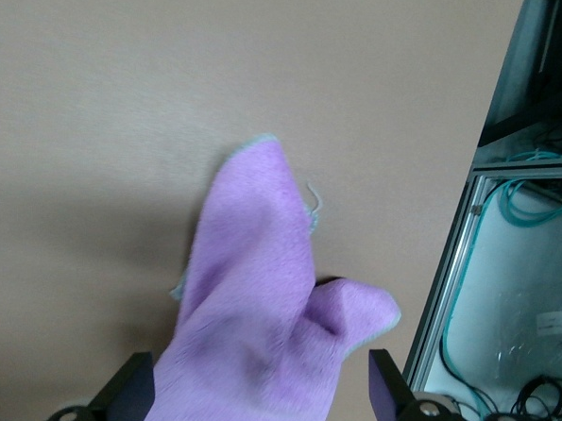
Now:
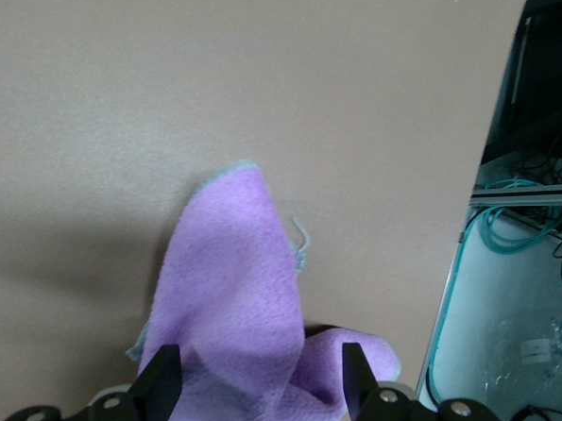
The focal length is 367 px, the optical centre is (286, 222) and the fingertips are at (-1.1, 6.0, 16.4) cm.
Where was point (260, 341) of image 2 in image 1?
[278, 279]
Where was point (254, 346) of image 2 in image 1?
[273, 283]
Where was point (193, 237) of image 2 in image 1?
[224, 197]
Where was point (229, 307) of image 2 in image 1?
[254, 252]
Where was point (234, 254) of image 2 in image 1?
[258, 211]
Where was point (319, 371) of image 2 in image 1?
[328, 310]
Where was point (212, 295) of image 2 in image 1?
[240, 245]
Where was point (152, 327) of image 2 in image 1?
[191, 271]
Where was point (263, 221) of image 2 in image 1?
[282, 183]
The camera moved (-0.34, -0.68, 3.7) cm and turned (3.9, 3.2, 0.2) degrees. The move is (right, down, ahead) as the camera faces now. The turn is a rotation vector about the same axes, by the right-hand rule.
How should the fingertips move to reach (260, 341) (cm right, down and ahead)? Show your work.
In image 1: (278, 279)
Lens distortion: small
Corrected for the turn = (278, 279) rotated by (-3.9, -3.2, -0.2) degrees = (257, 305)
Parallax in y = 305 - 341 = -36 px
Pixels from centre = 305 - 222 = 83 px
Depth = (focal length * move down - pixels from centre * move ahead) / parallax = (367 * (-0.68) - 83 * 3.7) / (-36) = (-249.56 - 307.1) / (-36) = -556.66 / (-36) = 15.5 cm
Right of the camera = (x - centre x) * depth / focal length = (260 - 286) * 15.5 / 367 = -1.1 cm
Down from the camera = (y - centre y) * depth / focal length = (341 - 222) * 15.5 / 367 = 5.0 cm
Offset = (right, down, depth) - fingertips = (-1.1, 5.0, 15.5) - (-1.1, 6.0, 16.4) = (0.0, -1.0, -0.9) cm
Between the fingers? maybe
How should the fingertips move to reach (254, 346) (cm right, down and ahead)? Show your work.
In image 1: (273, 283)
Lens distortion: small
Corrected for the turn = (273, 283) rotated by (-3.9, -3.2, -0.2) degrees = (252, 309)
Parallax in y = 309 - 346 = -37 px
Pixels from centre = 309 - 222 = 87 px
Depth = (focal length * move down - pixels from centre * move ahead) / parallax = (367 * (-0.68) - 87 * 3.7) / (-37) = (-249.56 - 321.9) / (-37) = -571.46 / (-37) = 15.4 cm
Right of the camera = (x - centre x) * depth / focal length = (254 - 286) * 15.4 / 367 = -1.3 cm
Down from the camera = (y - centre y) * depth / focal length = (346 - 222) * 15.4 / 367 = 5.2 cm
Offset = (right, down, depth) - fingertips = (-1.3, 5.2, 15.4) - (-1.1, 6.0, 16.4) = (-0.2, -0.8, -1.0) cm
Between the fingers? yes
